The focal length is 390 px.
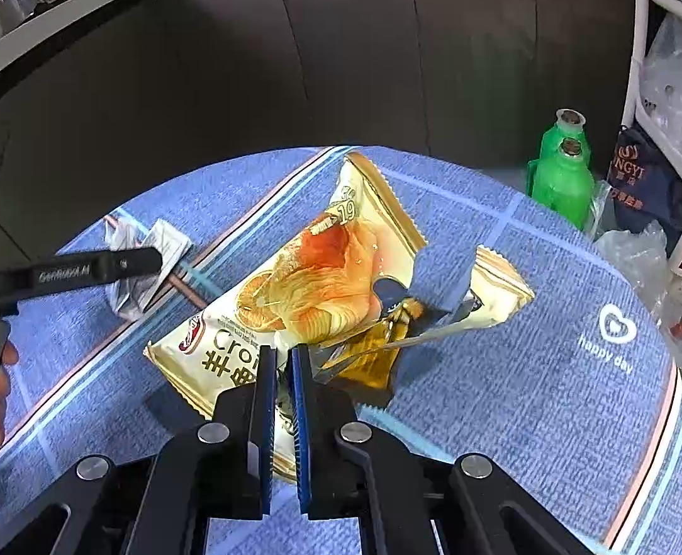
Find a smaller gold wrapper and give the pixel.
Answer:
(372, 348)

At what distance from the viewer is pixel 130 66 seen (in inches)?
26.86

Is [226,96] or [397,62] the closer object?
[397,62]

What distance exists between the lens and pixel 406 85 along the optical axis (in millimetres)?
898

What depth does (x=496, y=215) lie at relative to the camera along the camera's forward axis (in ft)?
0.835

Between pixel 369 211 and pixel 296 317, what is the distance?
0.050 meters

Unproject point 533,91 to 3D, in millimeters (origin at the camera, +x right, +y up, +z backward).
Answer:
(527, 476, -852)

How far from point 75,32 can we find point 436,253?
0.772 metres

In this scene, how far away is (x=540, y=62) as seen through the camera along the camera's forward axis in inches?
30.77

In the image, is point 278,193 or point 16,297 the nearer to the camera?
point 16,297

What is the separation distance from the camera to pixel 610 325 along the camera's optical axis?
0.617 feet

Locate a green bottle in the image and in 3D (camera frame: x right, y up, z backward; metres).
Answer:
[564, 171], at (0.438, 0.196, -0.642)

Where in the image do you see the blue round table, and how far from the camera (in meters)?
(513, 411), 0.176 meters

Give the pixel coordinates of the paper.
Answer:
(171, 246)

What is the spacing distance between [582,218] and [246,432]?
2.640ft

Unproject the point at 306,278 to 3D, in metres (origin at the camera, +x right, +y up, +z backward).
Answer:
(-0.013, 0.000, -0.143)

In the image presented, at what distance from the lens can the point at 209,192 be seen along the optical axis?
1.074 ft

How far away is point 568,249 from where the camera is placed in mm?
226

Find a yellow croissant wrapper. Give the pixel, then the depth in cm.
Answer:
(312, 278), 14.2 cm

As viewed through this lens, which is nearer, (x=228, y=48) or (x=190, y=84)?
(x=228, y=48)

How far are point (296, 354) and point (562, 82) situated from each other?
1064 mm

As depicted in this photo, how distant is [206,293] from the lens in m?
0.255
